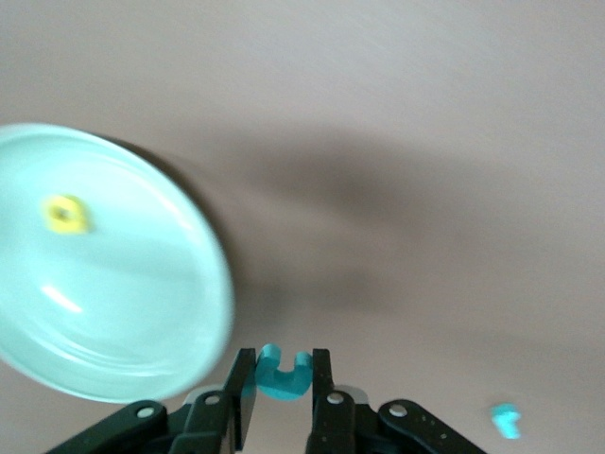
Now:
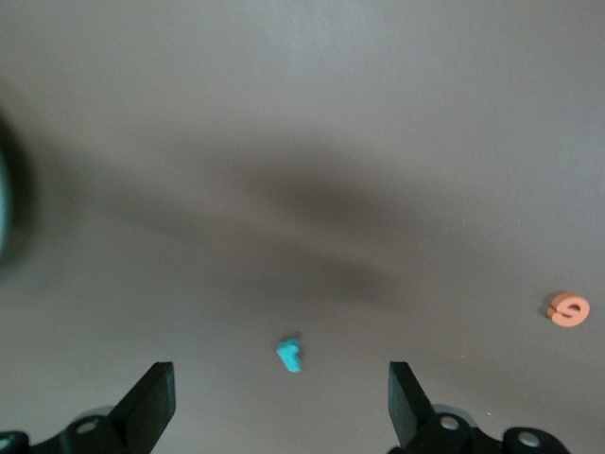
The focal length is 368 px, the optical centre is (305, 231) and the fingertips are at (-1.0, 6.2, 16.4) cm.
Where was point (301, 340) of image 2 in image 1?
[516, 405]
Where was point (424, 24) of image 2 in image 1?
out of view
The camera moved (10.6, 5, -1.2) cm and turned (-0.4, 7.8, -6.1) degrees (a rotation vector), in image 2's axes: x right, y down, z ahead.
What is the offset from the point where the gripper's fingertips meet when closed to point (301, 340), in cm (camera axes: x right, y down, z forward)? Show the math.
In image 1: (516, 405)
Lens distortion: small
Without the rotation = (516, 405) rotated by (0.4, -7.8, 6.1) degrees = (436, 409)
Shift in x = 436 - 301 = 135 px
Pixels from centre = 436 - 305 = 131 px
Depth = (focal length * move right - pixels from centre * move ahead) / shift = (368 * 10.6 - 131 * (-1.2)) / 135 = (3900.8 - (-157.2)) / 135 = 4058 / 135 = 30.1 cm
Right of the camera = (x - centre x) * depth / focal length = (301 - 305) * 30.1 / 368 = -0.3 cm
Down from the camera = (y - centre y) * depth / focal length = (340 - 231) * 30.1 / 368 = 8.9 cm
Offset = (right, down, depth) - fingertips = (-0.3, 8.9, 30.1) - (-1.0, 6.2, 16.4) = (0.7, 2.7, 13.7) cm
Would the fingertips close on that exact spot? no
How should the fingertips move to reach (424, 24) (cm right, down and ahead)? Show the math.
In image 1: out of view, so can't triangulate
Depth by eye: about 21.4 cm
Right of the camera: about 7.0 cm
Down from the camera: about -12.2 cm
Offset = (right, down, depth) - fingertips = (7.0, -12.2, 21.4) - (-1.0, 6.2, 16.4) = (8.0, -18.4, 5.0) cm
Would the fingertips close on that exact spot? no
